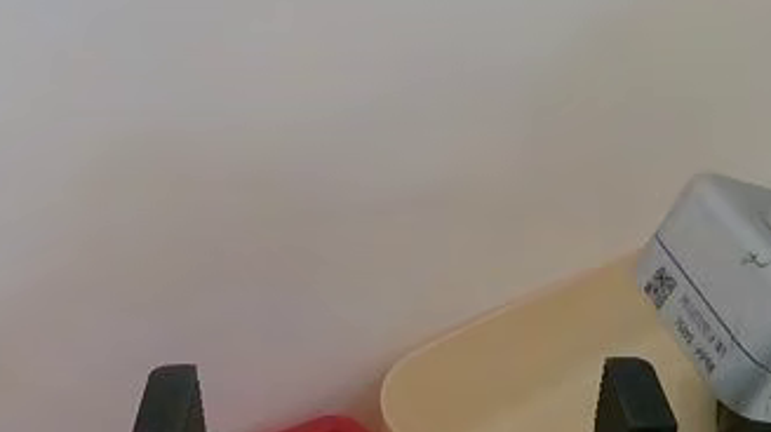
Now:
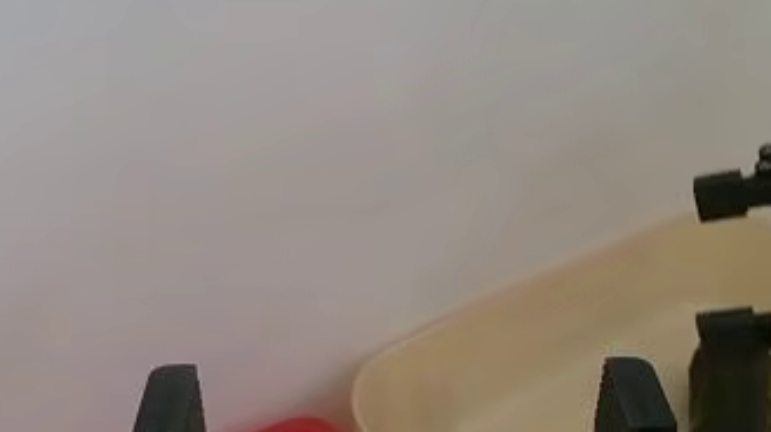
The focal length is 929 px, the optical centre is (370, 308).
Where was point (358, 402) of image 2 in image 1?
[386, 401]
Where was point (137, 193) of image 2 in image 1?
[174, 193]
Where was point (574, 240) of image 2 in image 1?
[601, 243]
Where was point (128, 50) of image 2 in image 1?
[167, 53]
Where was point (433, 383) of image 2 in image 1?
[460, 384]
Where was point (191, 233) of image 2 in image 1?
[226, 233]
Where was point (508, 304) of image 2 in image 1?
[535, 305]
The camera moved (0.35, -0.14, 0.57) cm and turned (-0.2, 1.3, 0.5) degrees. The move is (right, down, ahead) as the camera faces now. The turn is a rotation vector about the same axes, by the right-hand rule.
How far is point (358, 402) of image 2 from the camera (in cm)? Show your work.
Same point in image 1: (386, 401)
Lens distortion: small
With the camera's turn undone = (386, 401) rotated by (0.2, -1.3, -0.5) degrees = (366, 398)
Disparity in x = 366 - 358 = 8 px, too small to triangulate
Depth by eye ~ 45.1 cm
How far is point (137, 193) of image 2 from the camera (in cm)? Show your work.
Same point in image 1: (174, 193)
Lens distortion: small
With the camera's turn undone = (174, 193) rotated by (0.2, -1.3, -0.5) degrees = (151, 191)
Disparity in x = 151 - 137 = 14 px
Pixels from centre = 151 - 370 = -219 px
Depth = (focal length * move right - pixels from centre * move ahead) / disparity = (929 * 0.35 - (-219) * 0.57) / 14 = (325.15 - (-124.83)) / 14 = 449.98 / 14 = 32.1 cm
